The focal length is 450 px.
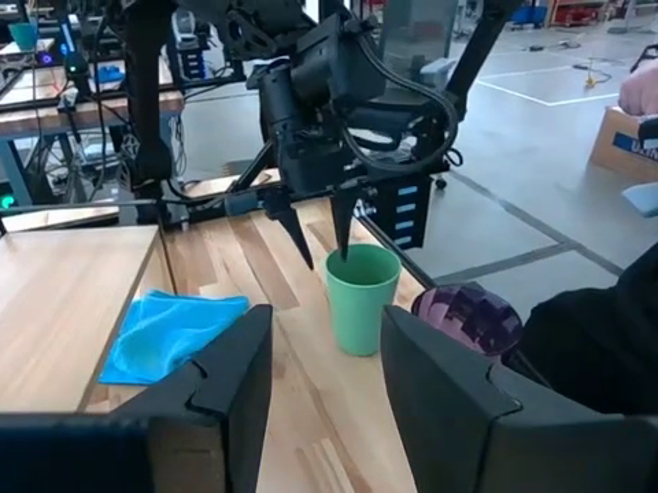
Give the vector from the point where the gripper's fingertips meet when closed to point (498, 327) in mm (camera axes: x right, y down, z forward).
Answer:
(154, 55, 312)

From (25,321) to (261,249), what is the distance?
417 millimetres

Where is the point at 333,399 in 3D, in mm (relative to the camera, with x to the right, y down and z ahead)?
(5, 176, 512)

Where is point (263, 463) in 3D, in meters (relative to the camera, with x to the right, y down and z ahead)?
(-0.067, 0.221, 0.444)

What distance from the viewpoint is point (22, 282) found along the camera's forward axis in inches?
17.67

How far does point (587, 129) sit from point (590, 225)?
5.420 feet

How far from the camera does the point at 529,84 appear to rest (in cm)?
494.4

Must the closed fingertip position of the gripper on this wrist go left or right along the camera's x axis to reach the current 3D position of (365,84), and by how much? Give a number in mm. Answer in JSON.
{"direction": "right", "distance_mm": 31}

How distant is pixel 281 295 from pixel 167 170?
1.125ft

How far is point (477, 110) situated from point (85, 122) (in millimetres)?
3588

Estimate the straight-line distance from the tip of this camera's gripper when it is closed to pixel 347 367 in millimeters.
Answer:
460

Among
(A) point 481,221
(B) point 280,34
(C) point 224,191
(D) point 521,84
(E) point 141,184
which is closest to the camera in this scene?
(B) point 280,34

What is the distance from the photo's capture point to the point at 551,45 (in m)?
5.791

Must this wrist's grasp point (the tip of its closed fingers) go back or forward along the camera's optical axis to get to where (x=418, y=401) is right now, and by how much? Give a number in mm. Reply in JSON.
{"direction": "back", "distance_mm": 26}

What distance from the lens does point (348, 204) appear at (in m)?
0.475

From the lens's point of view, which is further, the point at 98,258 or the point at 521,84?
the point at 521,84

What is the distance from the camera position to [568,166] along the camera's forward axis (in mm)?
3168

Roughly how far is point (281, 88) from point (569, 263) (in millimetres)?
2155

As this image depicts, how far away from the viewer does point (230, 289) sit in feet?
2.231

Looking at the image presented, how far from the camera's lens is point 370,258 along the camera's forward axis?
55.1 cm

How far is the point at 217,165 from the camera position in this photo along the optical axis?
3.072m

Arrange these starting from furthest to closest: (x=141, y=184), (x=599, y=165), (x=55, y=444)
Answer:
1. (x=599, y=165)
2. (x=141, y=184)
3. (x=55, y=444)

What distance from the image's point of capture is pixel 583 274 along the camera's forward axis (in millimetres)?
2139

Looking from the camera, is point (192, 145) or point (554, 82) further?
point (554, 82)

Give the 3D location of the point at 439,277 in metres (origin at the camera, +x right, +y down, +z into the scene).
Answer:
(0.513, 0.145, 2.135)

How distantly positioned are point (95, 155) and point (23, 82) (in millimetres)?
1019

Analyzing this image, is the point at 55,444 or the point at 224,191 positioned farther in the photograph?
the point at 224,191
